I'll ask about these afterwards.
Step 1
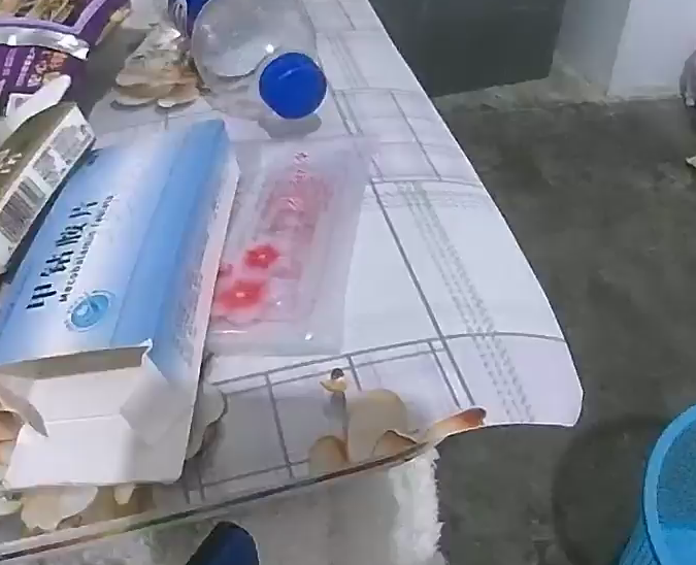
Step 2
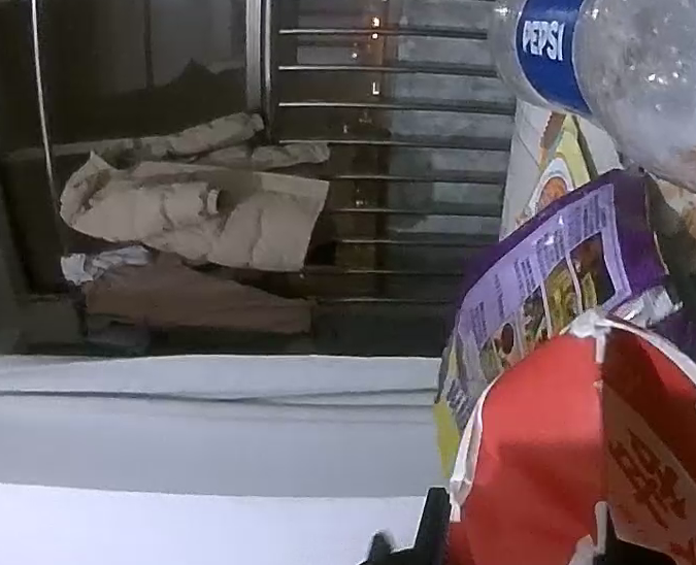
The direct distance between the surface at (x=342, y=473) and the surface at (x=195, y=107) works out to 1.698 m.
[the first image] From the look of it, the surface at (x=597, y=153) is 1.186 m from the camera.
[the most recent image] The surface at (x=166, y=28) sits 2.354 m from the camera.
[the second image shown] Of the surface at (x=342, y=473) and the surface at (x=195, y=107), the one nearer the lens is the surface at (x=342, y=473).
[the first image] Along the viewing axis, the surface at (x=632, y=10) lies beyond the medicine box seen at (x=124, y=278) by 1.014 m.
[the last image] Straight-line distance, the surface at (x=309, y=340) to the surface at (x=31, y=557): 1.149 m.
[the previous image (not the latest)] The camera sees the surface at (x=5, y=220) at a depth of 0.230 m.
